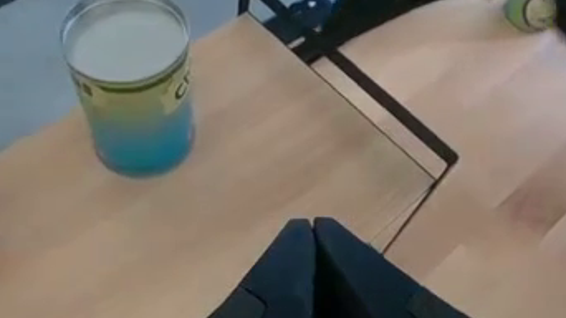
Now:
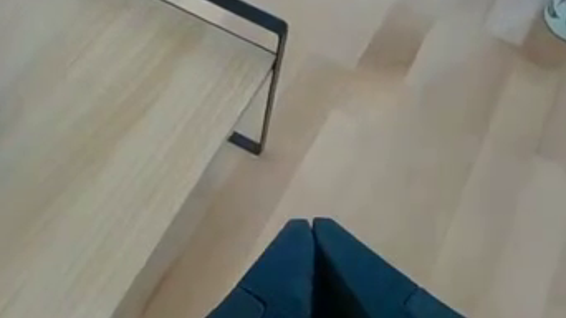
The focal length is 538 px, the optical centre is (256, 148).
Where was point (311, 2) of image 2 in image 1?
[468, 133]
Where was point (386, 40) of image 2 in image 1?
[534, 192]
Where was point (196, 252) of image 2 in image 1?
out of view
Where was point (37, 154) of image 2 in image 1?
[194, 200]
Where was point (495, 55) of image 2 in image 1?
out of view
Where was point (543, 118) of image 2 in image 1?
out of view
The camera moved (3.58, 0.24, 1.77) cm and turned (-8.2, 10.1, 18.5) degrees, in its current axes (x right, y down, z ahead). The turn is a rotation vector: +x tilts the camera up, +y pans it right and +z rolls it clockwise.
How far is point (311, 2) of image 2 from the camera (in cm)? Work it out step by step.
Same point in image 1: (468, 133)
Lens distortion: small
With the camera's turn undone = (468, 133) rotated by (8.2, -10.1, -18.5) degrees = (342, 9)
Shift in x = 342 - 311 = 31 px
Pixels from centre = 342 - 256 = 86 px
Depth = (focal length * move right - pixels from centre * move ahead) / shift = (538 * 3.58 - 86 * 1.77) / 31 = (1926.04 - 152.22) / 31 = 1773.82 / 31 = 57.2 cm
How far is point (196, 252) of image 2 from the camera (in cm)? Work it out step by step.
Same point in image 1: out of view, so can't triangulate
Depth by eye: about 44.2 cm
